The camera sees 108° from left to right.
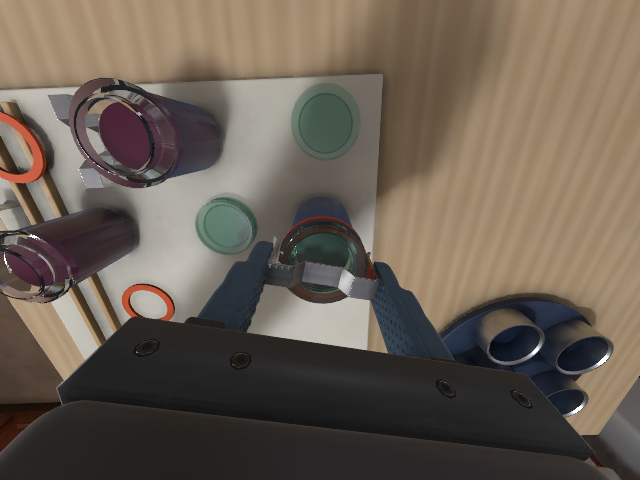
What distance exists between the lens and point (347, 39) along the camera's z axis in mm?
189

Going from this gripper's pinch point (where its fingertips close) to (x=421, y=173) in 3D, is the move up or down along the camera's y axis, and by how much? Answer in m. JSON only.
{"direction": "up", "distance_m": 0.082}

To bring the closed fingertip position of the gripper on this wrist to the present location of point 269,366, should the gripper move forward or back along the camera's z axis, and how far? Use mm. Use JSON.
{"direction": "back", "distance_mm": 98}

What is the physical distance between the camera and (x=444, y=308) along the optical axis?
0.295 meters

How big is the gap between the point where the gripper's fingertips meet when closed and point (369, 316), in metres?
0.179

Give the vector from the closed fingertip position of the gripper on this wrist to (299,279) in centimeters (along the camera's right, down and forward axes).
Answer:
(-1.3, 0.7, -1.3)

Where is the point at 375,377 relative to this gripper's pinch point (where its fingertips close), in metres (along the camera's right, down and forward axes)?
(0.012, 0.017, -0.095)

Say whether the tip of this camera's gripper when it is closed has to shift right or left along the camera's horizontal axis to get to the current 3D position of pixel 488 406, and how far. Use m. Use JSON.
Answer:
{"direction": "right", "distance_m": 0.039}

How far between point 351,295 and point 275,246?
5.6 centimetres

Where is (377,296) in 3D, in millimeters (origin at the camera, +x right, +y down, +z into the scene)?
(33, 32, 134)

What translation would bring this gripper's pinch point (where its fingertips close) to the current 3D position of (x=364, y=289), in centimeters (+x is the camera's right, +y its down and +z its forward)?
(2.4, 1.2, -1.7)

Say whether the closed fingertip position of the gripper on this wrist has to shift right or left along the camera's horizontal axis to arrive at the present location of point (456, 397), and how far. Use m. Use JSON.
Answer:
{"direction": "right", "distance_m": 0.032}

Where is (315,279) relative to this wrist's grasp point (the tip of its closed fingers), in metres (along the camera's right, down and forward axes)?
(-0.004, 0.008, -0.010)

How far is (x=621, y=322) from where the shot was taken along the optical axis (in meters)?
0.305

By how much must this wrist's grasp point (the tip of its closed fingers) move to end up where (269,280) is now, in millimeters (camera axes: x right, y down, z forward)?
(-30, 6, -20)

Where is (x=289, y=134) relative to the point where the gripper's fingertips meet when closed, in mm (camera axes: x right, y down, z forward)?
(-28, -110, 56)

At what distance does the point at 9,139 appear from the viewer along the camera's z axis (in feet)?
0.684

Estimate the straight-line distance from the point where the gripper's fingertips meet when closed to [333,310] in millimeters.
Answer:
150

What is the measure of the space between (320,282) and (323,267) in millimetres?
11

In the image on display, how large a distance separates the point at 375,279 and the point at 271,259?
0.060 meters
